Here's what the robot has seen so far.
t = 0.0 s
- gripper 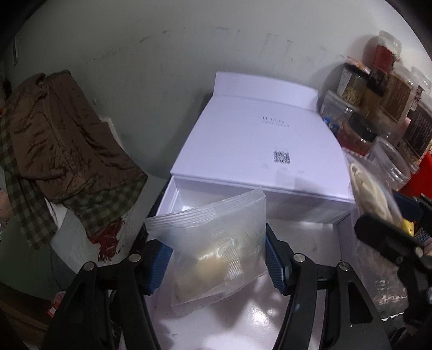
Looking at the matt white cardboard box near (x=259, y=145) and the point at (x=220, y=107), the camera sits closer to the matt white cardboard box near (x=259, y=145).
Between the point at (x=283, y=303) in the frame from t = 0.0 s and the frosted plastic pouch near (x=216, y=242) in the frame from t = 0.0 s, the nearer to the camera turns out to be the frosted plastic pouch near (x=216, y=242) in the frame from t = 0.0 s.
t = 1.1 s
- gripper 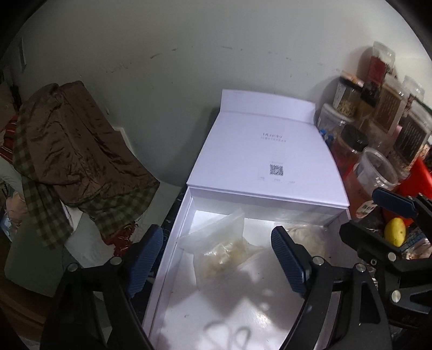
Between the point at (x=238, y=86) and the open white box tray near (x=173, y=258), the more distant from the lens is the point at (x=238, y=86).
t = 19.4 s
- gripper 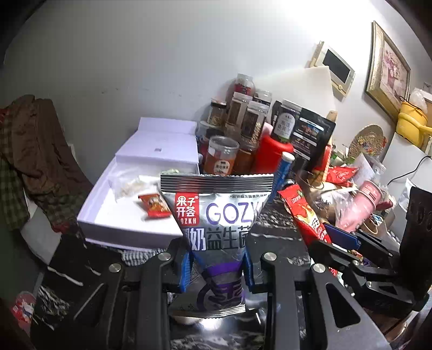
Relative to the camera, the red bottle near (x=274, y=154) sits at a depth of 43 centimeters.
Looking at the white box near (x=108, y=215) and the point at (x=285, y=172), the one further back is the point at (x=285, y=172).
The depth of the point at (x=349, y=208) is 34 centimeters.
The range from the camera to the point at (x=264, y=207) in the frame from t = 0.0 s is 12 centimeters.
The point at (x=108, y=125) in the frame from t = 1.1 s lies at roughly 52 centimeters from the camera.
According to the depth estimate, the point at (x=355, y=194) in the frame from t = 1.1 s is 19 centimeters from the camera.
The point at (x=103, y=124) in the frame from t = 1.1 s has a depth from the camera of 50 centimeters.
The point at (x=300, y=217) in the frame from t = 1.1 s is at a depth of 21 centimeters.
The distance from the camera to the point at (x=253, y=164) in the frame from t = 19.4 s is 50 centimeters.
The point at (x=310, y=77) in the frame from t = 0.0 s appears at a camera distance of 25 centimeters.
